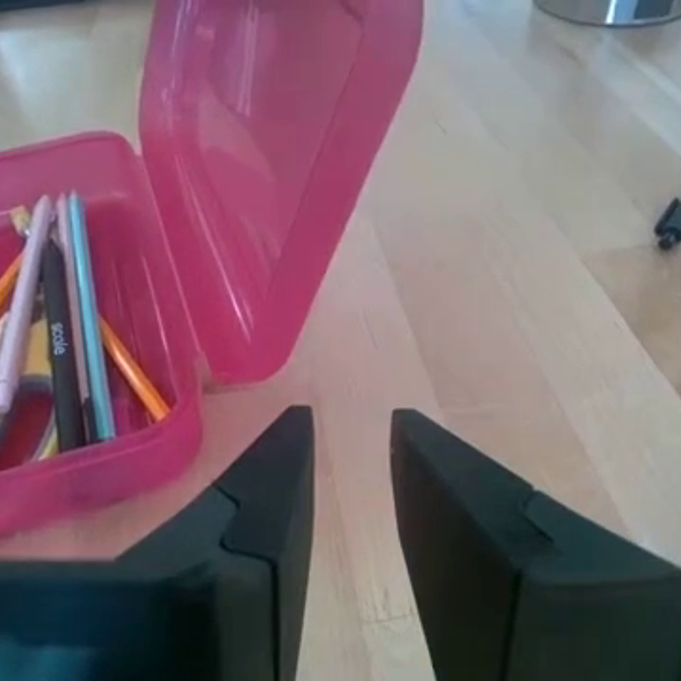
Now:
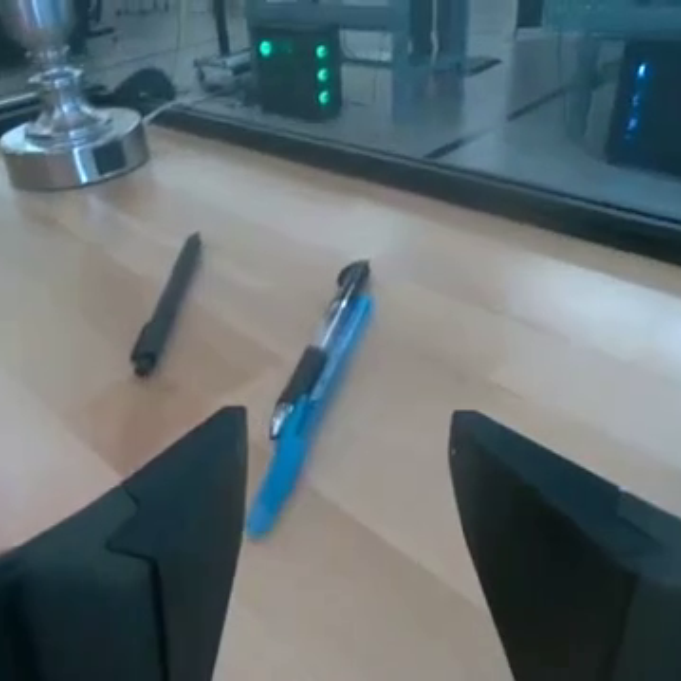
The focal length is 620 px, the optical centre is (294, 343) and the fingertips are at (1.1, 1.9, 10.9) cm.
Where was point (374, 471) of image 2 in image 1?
out of view
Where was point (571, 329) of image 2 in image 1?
out of view
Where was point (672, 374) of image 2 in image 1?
out of view
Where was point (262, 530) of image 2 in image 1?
out of view
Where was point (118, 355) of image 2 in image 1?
[640, 219]
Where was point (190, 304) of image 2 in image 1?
out of view
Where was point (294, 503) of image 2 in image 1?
out of view
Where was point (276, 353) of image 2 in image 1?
out of view
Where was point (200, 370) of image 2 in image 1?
out of view
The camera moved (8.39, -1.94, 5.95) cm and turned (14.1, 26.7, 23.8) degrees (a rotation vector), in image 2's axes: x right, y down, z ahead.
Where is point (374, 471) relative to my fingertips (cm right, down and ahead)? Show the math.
Same point in image 1: out of view, so can't triangulate
Estimated depth ≈ 23.3 cm
Right of the camera = (x - centre x) × depth / focal length = (374 - 294) × 23.3 / 620 = 3.0 cm
Down from the camera = (y - centre y) × depth / focal length = (471 - 343) × 23.3 / 620 = 4.8 cm
Offset = (right, down, depth) - fingertips = (3.0, 4.8, 23.3) - (1.1, 1.9, 10.9) = (1.9, 2.9, 12.4) cm
Would the fingertips close on that exact spot? no
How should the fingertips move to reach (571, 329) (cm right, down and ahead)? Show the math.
Same point in image 1: out of view, so can't triangulate
Estimated depth ≈ 29.8 cm
Right of the camera = (x - centre x) × depth / focal length = (571 - 294) × 29.8 / 620 = 13.3 cm
Down from the camera = (y - centre y) × depth / focal length = (329 - 343) × 29.8 / 620 = -0.7 cm
Offset = (right, down, depth) - fingertips = (13.3, -0.7, 29.8) - (1.1, 1.9, 10.9) = (12.2, -2.6, 18.9) cm
Would the fingertips close on that exact spot? no
